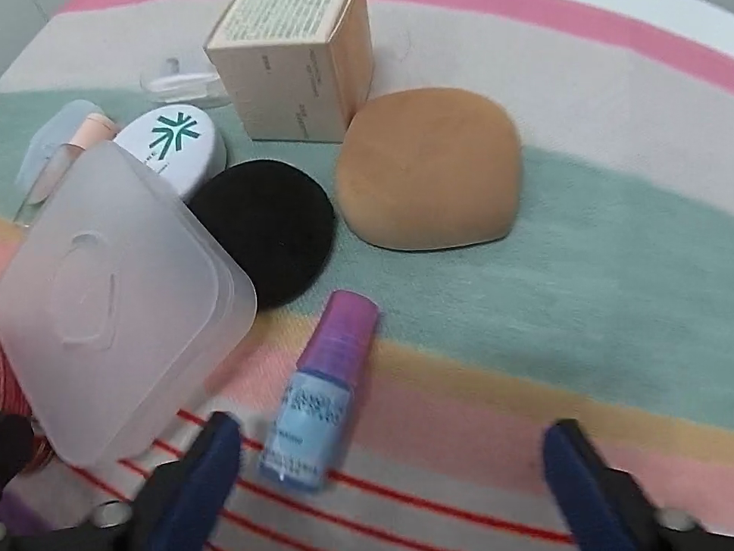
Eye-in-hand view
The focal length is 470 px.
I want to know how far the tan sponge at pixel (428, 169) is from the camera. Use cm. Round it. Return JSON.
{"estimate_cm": 14}
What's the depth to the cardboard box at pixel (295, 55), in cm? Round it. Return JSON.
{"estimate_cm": 13}
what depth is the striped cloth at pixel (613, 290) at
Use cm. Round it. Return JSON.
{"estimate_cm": 14}
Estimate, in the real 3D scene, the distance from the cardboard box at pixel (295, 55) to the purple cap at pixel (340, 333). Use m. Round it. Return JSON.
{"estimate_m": 0.08}
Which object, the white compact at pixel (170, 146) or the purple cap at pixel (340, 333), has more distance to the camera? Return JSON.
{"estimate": "white compact"}
